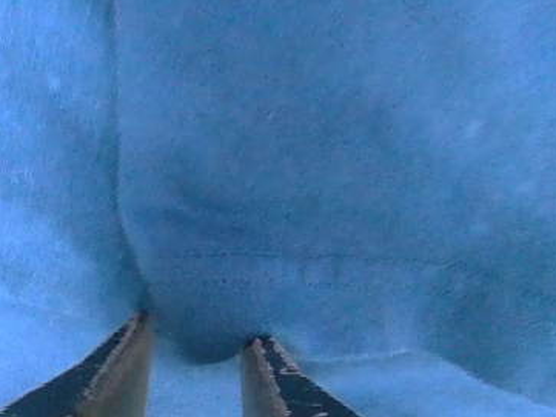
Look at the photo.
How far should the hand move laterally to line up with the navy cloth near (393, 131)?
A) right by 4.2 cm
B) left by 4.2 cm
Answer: A
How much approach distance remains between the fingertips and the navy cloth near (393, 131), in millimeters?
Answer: 19 mm
